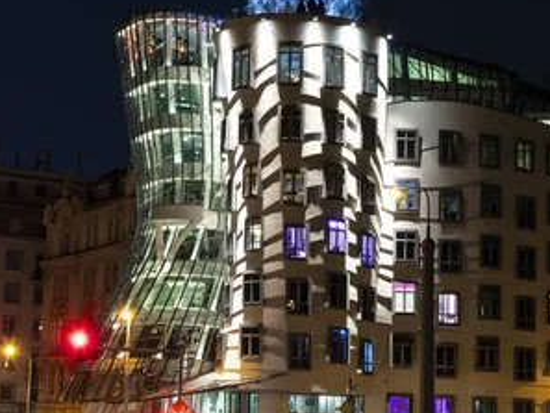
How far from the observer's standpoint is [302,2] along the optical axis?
7739cm

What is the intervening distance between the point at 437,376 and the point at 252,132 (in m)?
17.3

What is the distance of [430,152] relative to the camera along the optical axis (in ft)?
259

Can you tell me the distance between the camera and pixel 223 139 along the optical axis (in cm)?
7934

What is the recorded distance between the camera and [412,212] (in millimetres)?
78808

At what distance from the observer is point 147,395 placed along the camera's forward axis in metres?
77.2

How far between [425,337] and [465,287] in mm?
31894

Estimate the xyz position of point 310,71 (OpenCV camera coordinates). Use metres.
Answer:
(1.86, -7.19, 74.02)

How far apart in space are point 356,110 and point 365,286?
31.2 feet

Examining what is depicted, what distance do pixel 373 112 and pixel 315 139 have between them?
4602 mm

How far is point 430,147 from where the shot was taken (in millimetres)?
79018

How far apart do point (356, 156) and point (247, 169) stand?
5937 millimetres

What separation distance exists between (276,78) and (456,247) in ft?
47.7

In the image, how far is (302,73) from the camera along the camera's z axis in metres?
73.9

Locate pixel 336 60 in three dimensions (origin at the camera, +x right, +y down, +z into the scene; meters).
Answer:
(3.27, -7.88, 75.02)

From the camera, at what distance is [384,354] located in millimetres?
75834

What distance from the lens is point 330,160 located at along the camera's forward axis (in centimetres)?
7377

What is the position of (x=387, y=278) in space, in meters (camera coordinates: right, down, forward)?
(6.23, 4.00, 77.06)
